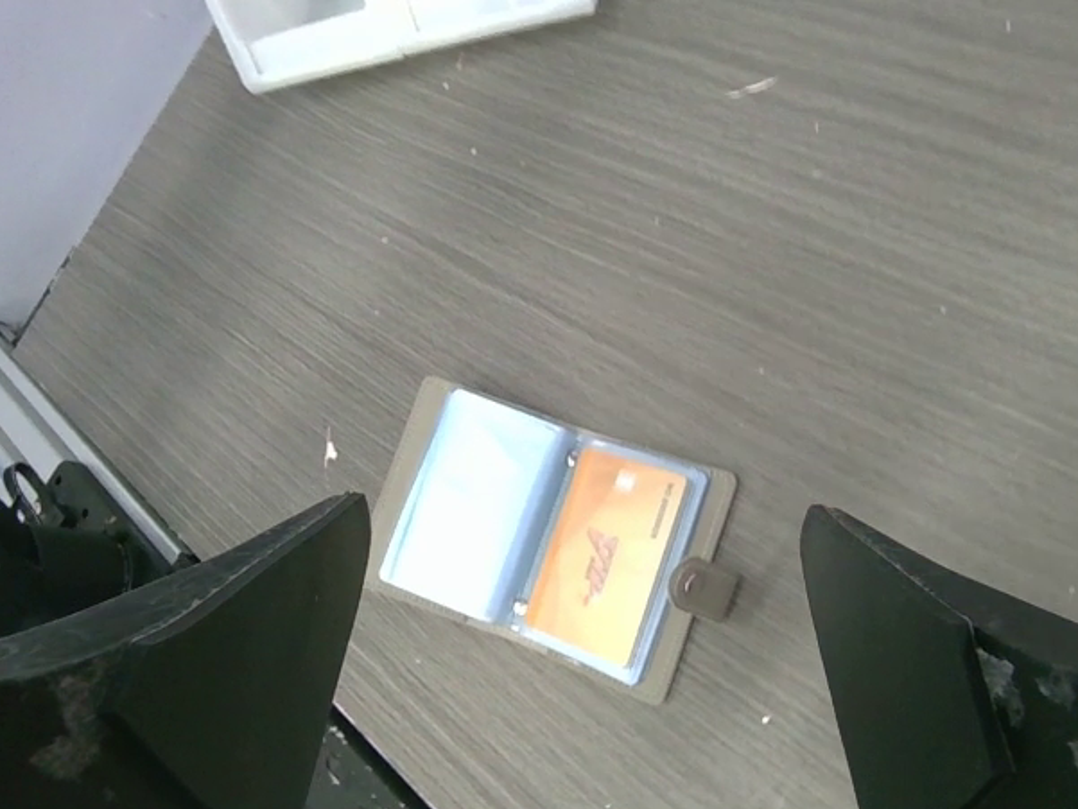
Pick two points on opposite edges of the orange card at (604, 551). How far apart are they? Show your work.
Real span ≈ 8.5 cm
Edge pixels: (574, 645), (635, 461)
Span in the image = sqrt((635 - 574)^2 + (645 - 461)^2) = 194 px
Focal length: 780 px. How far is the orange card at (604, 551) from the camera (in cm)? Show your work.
Depth = focal length * real span / span in the image = 780 * 8.5 / 194 = 34.2 cm
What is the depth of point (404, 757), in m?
0.37
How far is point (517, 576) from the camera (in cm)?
35.9
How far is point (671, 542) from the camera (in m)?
0.33
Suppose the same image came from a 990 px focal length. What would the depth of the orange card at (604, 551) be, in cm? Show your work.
Depth = focal length * real span / span in the image = 990 * 8.5 / 194 = 43.4 cm
